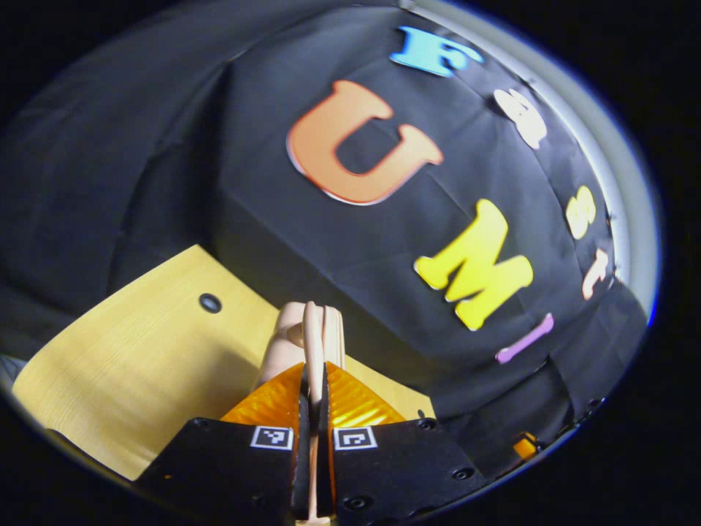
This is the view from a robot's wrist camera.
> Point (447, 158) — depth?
approx. 44.1 cm
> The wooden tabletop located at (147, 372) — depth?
approx. 18.1 cm
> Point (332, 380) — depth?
approx. 10.9 cm
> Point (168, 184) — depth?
approx. 37.1 cm
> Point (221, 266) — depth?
approx. 49.1 cm
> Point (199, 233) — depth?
approx. 45.7 cm
